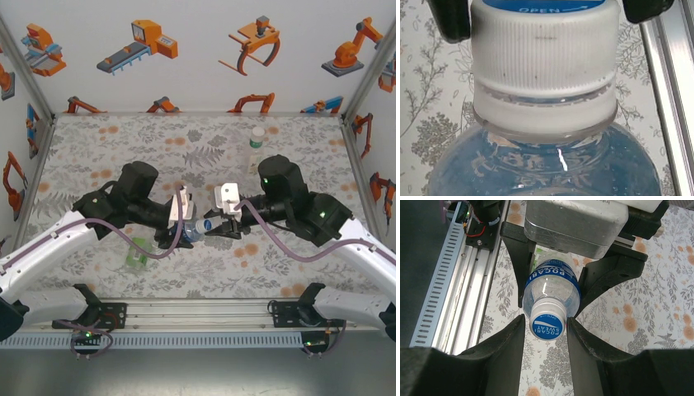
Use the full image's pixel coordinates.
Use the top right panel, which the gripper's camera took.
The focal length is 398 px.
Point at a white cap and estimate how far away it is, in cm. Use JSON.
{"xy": [543, 37], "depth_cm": 6.7}
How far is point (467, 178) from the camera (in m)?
0.088
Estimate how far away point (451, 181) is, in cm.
9.1
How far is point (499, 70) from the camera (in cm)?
7.2
